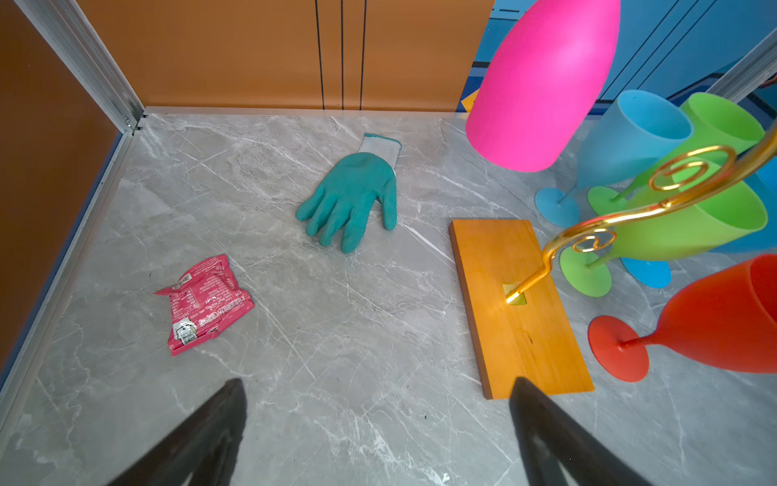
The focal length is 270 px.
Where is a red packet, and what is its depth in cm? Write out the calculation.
Pixel: (209, 302)
Opposite edges: (182, 276), (217, 335)
Size in pixels = sqrt((217 - 182)^2 + (335 - 276)^2) = 69 px
Physical size ≈ 8.0 cm
Depth = focal length * physical size / size in pixels = 270 * 8.0 / 69 = 31.3 cm
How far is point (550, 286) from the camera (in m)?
0.355
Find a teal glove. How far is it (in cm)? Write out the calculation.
Pixel: (360, 181)
Opposite edges: (331, 169), (395, 225)
Size in pixels = sqrt((395 - 331)^2 + (225 - 169)^2) = 85 px
Physical size ≈ 12.6 cm
Depth = focal length * physical size / size in pixels = 270 * 12.6 / 85 = 40.0 cm
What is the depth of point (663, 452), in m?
0.296
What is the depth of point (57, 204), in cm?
34.5
